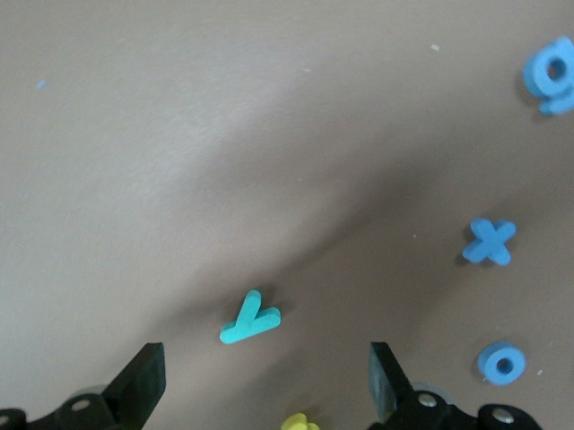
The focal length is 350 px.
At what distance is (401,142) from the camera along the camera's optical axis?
0.18 metres

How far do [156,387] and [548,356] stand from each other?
0.23 metres

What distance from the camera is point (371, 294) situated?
20.1cm

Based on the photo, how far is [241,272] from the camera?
194 millimetres

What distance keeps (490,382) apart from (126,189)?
0.25m

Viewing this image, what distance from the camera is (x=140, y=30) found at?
0.546ft

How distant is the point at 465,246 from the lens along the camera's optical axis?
0.20m

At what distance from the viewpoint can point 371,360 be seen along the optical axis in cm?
14.5

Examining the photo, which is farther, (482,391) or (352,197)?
(482,391)

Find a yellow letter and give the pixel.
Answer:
(300,422)

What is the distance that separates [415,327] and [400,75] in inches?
5.63

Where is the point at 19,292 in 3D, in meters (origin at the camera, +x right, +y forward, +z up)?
(-0.149, 0.190, -0.041)

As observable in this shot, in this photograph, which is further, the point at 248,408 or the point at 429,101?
the point at 248,408

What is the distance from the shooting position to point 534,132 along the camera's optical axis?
7.39 inches

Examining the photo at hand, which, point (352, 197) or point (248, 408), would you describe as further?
point (248, 408)

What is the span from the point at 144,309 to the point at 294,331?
8.6 cm

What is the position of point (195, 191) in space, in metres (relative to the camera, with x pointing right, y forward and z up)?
(-0.050, 0.184, 0.015)

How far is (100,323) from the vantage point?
19.6cm
